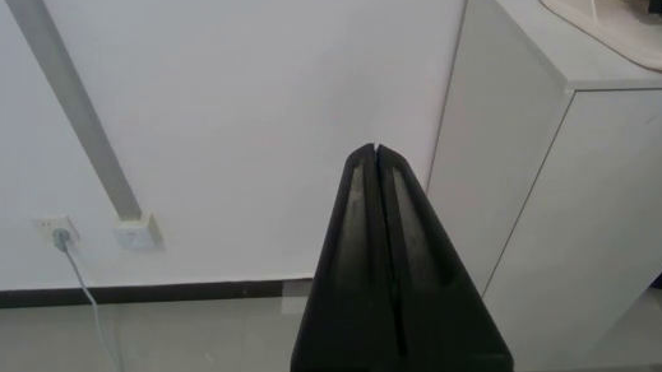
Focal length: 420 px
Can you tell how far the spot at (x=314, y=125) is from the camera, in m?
0.690 m, roughly.
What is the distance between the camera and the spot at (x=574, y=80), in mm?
It's roughly 336 mm from the lens.
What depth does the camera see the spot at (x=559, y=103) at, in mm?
Depth: 352 mm.
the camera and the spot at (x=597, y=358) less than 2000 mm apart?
Yes
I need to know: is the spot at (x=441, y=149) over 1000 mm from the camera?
No
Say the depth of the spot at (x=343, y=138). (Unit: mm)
It's 710 mm away.
